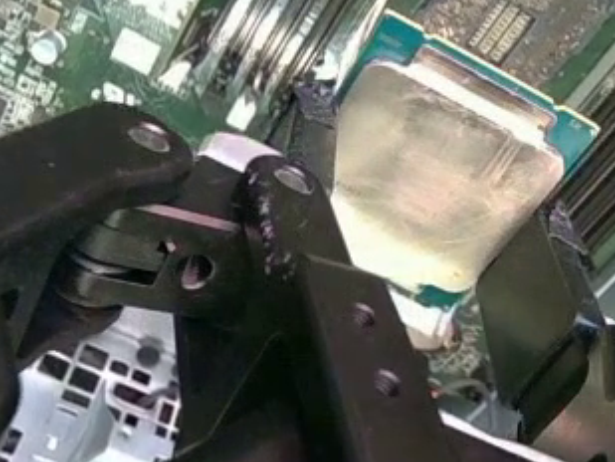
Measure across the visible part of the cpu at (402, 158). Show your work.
True size ≈ 4.0 cm
Endpoints: (337, 121), (519, 225)
Apparent size = sqrt((519 - 337)^2 + (225 - 121)^2) = 210 px
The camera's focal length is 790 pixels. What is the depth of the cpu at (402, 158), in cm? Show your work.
Distance = focal length * true size / apparent size = 790 * 4.0 / 210 = 15.0 cm
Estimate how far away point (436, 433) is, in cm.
7.6
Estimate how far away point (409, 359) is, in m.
0.08
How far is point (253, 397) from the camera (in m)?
0.09
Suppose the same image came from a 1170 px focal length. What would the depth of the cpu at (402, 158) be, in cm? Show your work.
Distance = focal length * true size / apparent size = 1170 * 4.0 / 210 = 22.3 cm
